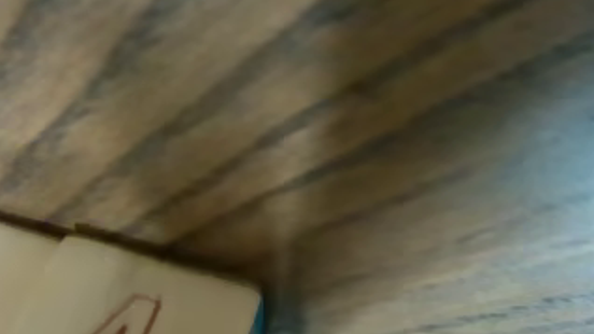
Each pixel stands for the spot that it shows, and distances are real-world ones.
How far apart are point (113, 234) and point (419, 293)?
4.5 cm

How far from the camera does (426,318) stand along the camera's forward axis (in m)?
0.084

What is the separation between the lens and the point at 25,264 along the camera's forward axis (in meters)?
0.086

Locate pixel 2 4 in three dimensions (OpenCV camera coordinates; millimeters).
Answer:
(-31, -17, 63)

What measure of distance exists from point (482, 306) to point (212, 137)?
4.1 centimetres

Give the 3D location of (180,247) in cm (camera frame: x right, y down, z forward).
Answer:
(-1.7, 1.2, 8.6)

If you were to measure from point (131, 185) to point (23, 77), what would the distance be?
1.9cm

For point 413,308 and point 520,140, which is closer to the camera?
point 520,140

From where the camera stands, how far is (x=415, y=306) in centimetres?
8.3

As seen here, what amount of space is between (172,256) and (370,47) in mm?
48

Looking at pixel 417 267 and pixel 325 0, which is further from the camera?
pixel 417 267

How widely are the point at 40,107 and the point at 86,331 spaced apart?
1.19 inches

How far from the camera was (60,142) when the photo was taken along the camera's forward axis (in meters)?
0.076

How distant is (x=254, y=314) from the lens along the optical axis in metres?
0.083

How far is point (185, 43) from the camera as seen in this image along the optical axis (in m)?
0.060

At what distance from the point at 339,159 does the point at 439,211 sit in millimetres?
13

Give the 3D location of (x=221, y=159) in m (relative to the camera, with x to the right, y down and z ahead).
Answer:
(-0.009, -0.001, 0.071)

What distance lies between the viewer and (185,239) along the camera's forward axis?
0.085 meters

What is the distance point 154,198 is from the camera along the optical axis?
0.262ft

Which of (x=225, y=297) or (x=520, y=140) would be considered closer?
(x=520, y=140)

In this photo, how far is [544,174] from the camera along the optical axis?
6.1 cm
